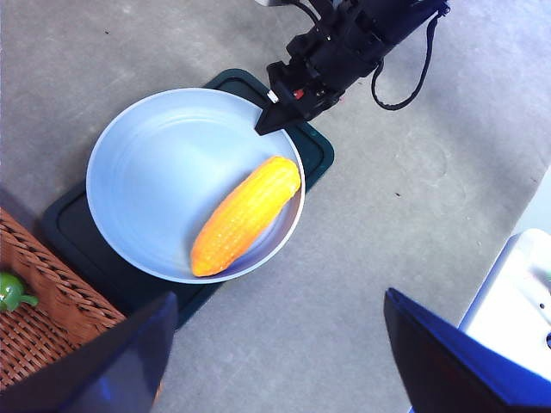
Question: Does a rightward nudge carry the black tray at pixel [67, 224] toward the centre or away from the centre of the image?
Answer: toward the centre

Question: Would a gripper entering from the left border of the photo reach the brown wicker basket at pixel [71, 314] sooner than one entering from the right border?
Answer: yes

